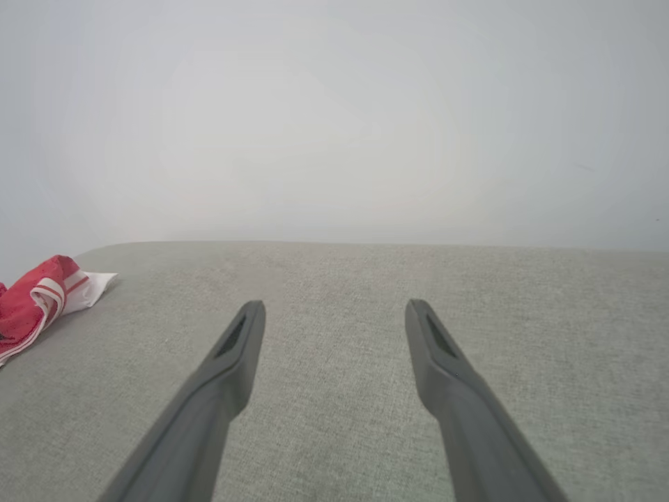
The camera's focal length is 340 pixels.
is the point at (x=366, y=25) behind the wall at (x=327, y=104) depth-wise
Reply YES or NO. NO
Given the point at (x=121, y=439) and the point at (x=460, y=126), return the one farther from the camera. The point at (x=460, y=126)
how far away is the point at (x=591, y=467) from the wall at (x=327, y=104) 438 mm
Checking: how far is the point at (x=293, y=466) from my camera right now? 176 mm
